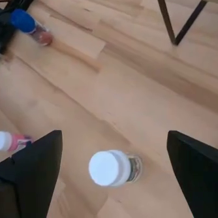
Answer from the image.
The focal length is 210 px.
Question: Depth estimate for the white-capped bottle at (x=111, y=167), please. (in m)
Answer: 0.267 meters

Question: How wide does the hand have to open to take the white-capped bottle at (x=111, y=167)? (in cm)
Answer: 4.7 centimeters

